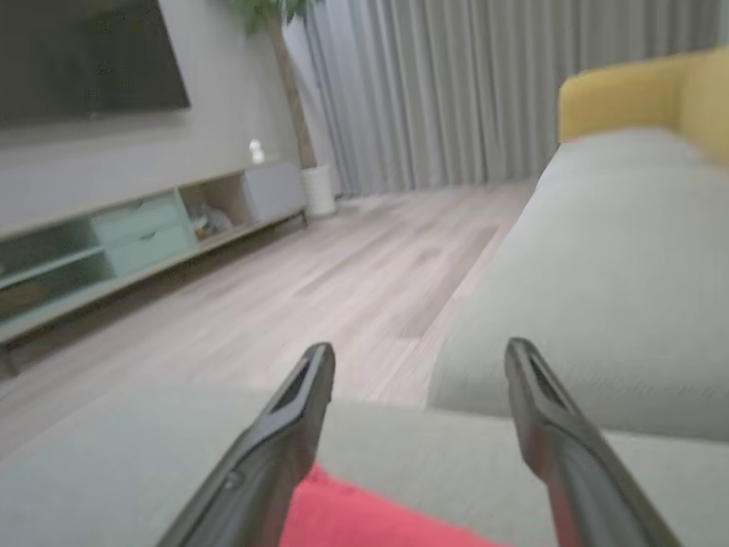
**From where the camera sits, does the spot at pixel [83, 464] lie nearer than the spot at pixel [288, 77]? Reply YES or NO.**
YES

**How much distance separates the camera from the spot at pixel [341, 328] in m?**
1.44 m

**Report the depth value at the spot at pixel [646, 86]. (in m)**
2.08 m

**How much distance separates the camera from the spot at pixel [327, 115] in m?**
3.91 m

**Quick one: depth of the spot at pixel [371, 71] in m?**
3.60 m

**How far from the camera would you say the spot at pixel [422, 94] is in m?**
3.48 m

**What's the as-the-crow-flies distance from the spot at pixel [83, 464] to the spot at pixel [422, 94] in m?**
3.53 m

